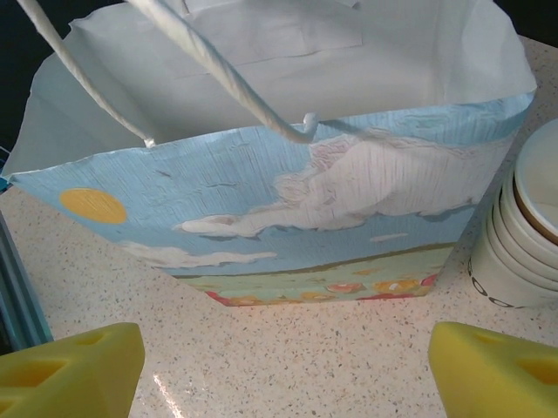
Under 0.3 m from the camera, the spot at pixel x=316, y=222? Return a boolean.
true
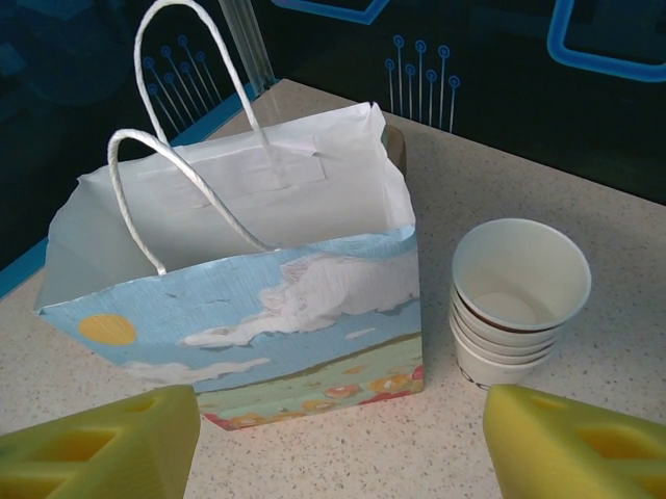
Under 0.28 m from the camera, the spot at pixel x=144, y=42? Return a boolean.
false
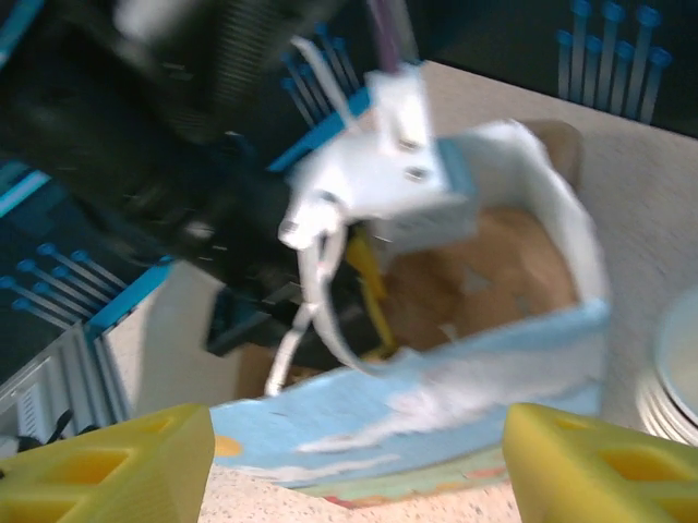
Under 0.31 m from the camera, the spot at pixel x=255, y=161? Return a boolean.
true
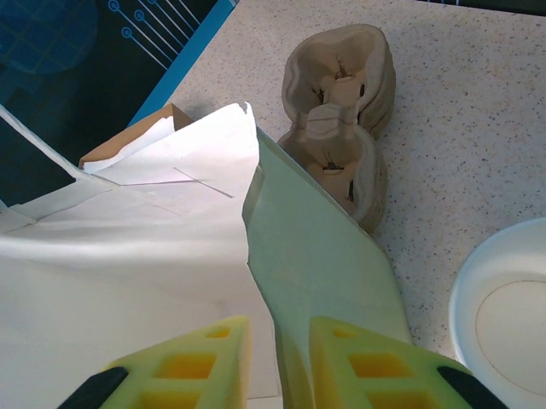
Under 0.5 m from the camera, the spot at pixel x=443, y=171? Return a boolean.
true
